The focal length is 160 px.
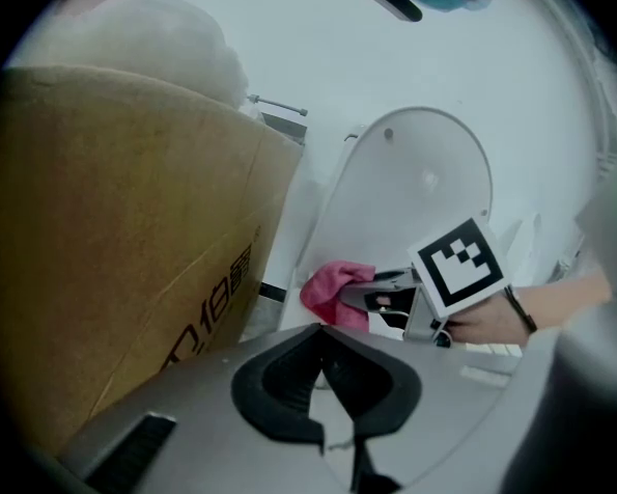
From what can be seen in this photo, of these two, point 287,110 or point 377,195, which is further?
point 287,110

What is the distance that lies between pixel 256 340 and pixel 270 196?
277mm

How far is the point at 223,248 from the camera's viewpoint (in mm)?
184

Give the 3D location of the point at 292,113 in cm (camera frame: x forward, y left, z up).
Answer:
(38.2, 4.9, 39.5)

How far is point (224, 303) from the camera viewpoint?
0.788 feet

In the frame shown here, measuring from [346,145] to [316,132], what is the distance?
225 mm

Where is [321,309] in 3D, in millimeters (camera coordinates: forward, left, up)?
(243, -21, -102)

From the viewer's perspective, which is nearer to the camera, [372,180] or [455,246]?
[455,246]

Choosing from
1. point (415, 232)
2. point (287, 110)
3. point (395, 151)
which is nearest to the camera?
point (395, 151)

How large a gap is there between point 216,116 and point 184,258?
10.7 centimetres

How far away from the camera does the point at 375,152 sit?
0.211 m

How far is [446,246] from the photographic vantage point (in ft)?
0.319

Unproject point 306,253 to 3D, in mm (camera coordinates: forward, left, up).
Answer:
(298, 4, -13)

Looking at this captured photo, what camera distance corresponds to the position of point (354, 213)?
258 mm

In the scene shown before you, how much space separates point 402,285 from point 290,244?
0.485 m

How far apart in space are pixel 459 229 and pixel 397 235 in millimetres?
189

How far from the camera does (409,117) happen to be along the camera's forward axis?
0.181 m

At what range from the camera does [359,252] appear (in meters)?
0.293

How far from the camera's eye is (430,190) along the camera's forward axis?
0.749 ft

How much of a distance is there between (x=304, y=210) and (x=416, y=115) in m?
0.402

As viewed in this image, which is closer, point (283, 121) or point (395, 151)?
point (395, 151)

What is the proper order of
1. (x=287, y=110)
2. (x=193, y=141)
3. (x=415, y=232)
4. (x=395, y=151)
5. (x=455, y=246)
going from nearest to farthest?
(x=193, y=141) → (x=455, y=246) → (x=395, y=151) → (x=415, y=232) → (x=287, y=110)

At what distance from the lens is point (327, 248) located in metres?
0.293
